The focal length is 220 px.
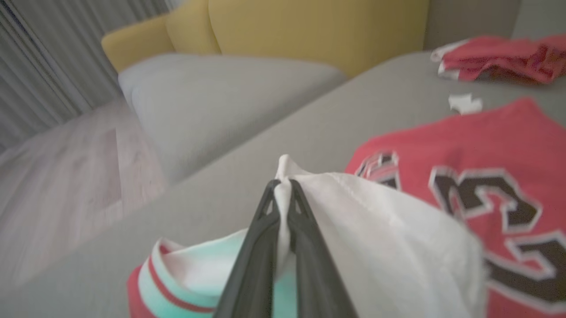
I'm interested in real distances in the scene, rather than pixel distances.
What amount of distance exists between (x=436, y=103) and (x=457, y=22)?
573 millimetres

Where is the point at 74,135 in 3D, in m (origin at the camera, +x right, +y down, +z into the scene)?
(-1.976, -0.311, 1.945)

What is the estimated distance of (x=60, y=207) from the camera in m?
1.032

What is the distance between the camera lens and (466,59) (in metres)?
0.303

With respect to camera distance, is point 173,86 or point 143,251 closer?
point 143,251

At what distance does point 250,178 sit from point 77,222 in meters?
1.112

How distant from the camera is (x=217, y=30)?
1.232 metres

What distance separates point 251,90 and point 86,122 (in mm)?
2617

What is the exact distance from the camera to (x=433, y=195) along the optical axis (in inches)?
4.62

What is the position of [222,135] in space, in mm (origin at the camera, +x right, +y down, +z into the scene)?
(-132, -72, 463)

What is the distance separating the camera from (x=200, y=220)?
0.717 ft

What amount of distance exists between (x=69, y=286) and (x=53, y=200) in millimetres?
1383

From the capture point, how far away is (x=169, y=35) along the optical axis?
2067 millimetres

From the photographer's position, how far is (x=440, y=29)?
653 millimetres

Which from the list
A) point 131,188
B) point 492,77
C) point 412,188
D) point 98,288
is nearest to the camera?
point 412,188

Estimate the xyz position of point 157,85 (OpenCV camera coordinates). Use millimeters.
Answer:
(-520, -343, 875)

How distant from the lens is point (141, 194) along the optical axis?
0.954m

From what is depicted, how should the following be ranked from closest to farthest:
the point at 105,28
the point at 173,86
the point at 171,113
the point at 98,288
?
1. the point at 98,288
2. the point at 171,113
3. the point at 173,86
4. the point at 105,28

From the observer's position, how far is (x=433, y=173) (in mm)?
126

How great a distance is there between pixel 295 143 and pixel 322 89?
340 mm

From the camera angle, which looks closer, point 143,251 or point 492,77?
point 143,251

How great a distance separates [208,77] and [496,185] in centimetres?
80.6

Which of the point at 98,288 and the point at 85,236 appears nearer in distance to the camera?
the point at 98,288
